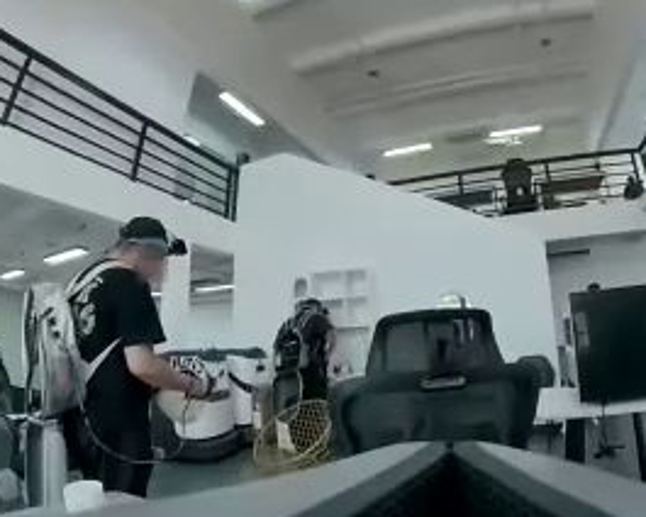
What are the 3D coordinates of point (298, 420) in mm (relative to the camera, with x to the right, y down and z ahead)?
(-247, 1311, 2952)

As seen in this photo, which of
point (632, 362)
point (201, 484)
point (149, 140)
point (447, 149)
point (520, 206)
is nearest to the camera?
point (632, 362)

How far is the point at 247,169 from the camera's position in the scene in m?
5.21

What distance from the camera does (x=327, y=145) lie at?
7.41 m

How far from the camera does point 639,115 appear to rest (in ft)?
15.45

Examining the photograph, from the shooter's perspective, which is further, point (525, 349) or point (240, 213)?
point (240, 213)

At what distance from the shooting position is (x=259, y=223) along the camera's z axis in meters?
4.85

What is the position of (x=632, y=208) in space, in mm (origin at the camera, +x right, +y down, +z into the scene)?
(4196, -742, 3825)

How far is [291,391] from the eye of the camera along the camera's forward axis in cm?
314.7

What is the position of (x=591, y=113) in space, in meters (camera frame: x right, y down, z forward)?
(4.907, -2.903, 5.428)

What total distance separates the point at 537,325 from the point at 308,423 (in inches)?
93.33

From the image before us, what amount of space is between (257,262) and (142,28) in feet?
10.50

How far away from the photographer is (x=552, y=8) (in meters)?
4.20

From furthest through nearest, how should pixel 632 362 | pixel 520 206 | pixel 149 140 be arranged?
1. pixel 520 206
2. pixel 149 140
3. pixel 632 362

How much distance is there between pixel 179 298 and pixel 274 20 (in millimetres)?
4359

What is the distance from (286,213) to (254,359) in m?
1.77

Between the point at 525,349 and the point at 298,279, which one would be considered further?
the point at 298,279

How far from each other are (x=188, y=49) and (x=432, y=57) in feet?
12.47

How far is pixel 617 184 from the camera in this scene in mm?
4165

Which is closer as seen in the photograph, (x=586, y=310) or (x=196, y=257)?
(x=586, y=310)

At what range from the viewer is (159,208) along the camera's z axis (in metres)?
4.26

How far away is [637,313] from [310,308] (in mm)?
3187

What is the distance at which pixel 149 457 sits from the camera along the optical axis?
51.04 inches
